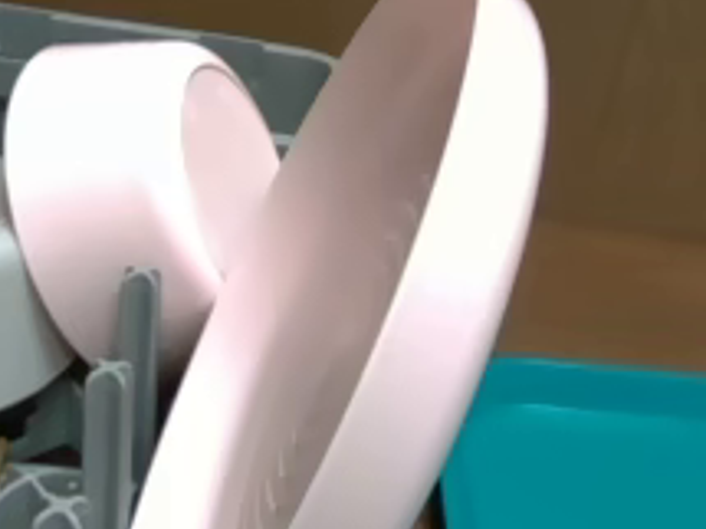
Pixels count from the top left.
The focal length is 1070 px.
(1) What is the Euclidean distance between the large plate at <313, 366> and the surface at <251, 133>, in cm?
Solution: 12.4
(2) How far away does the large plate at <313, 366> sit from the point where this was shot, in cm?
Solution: 27.7
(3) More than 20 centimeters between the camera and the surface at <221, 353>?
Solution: Yes
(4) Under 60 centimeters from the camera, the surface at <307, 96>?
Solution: Yes
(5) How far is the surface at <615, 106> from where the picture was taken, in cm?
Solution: 59.8
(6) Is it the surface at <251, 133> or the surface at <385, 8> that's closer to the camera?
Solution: surface at <385, 8>
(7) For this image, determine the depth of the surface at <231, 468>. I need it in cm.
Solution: 27.8
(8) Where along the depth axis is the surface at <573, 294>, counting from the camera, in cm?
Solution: 54.7
